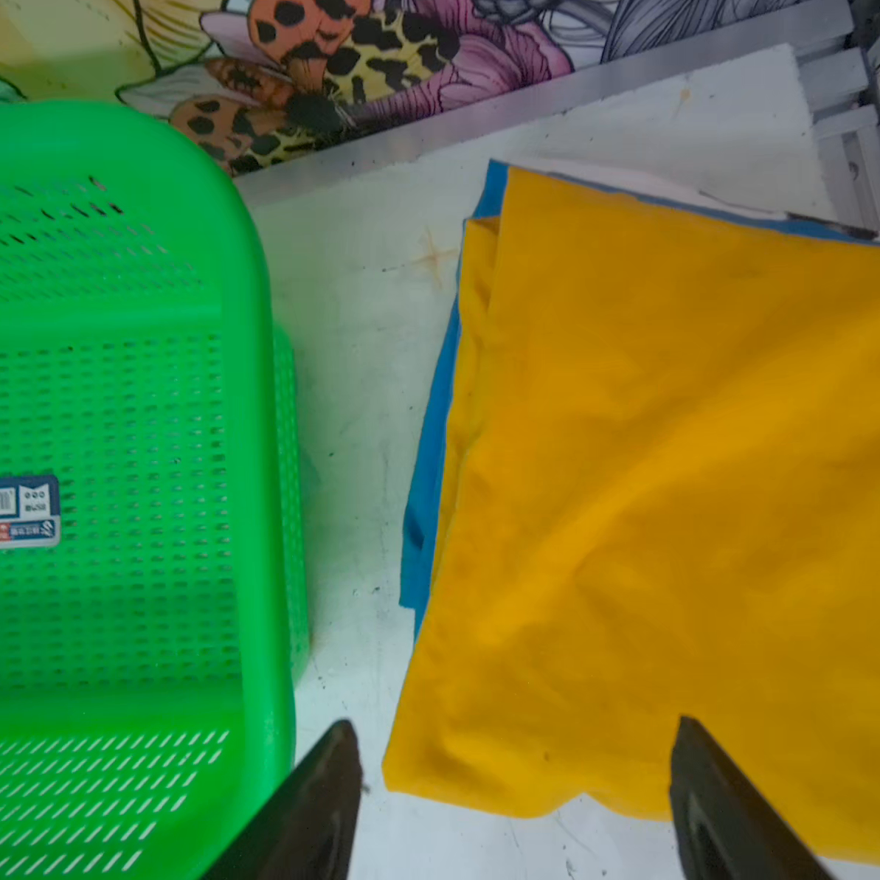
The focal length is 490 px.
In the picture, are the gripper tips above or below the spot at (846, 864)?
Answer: The gripper tips appear above the spot at (846, 864) in the picture.
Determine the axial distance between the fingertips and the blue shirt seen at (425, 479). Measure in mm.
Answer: 130 mm more.
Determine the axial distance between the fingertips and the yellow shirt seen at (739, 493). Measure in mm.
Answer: 93 mm more.
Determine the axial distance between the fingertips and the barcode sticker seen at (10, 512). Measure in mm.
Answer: 161 mm more.
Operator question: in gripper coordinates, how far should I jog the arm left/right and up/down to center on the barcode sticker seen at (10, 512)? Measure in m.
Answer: Shift 0.260 m to the left and 0.049 m down.
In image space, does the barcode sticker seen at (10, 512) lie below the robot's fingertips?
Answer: No.
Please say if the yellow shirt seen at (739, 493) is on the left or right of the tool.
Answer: Easy: right.
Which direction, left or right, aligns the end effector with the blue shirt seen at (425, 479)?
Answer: Left, no doubt.
